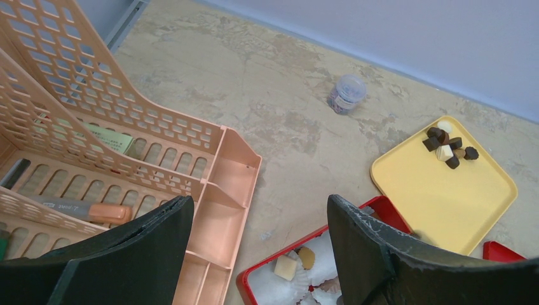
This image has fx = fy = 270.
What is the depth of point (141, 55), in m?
0.487
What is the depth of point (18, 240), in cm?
31.7
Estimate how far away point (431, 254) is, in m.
0.070
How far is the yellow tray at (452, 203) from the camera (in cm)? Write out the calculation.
Actual size ≈ 22.4 cm
Edges: (404, 141), (487, 231)
Size in pixels = sqrt((487 - 404)^2 + (231 - 141)^2) = 122 px
Depth = focal length * actual size / size in pixels = 270 * 22.4 / 122 = 49.6 cm
